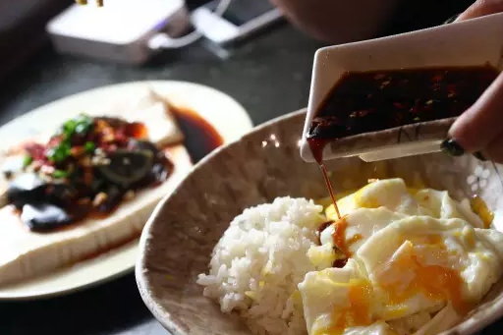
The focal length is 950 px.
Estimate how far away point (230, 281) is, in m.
0.452
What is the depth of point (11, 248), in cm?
56.7
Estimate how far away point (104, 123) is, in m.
0.671
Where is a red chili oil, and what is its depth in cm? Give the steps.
Pixel: (394, 102)
Edges: (309, 128), (498, 71)
Size in the image = sqrt((498 - 309)^2 + (128 - 71)^2) = 197 px
Actual size: about 9.0 cm
Distance = focal length * actual size / size in the image = 950 * 9.0 / 197 = 43.4 cm
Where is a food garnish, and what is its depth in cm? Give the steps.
Pixel: (84, 171)
Edges: (8, 200), (153, 145)
Size in the image = sqrt((153 - 8)^2 + (200 - 145)^2) = 155 px
Actual size: about 10.1 cm
Distance = focal length * actual size / size in the image = 950 * 10.1 / 155 = 61.9 cm
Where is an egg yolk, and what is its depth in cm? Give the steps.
Pixel: (421, 278)
Edges: (379, 269), (461, 286)
Size in the image = sqrt((461 - 379)^2 + (286 - 269)^2) = 84 px
Actual size: about 3.7 cm
Distance = focal length * actual size / size in the image = 950 * 3.7 / 84 = 41.8 cm
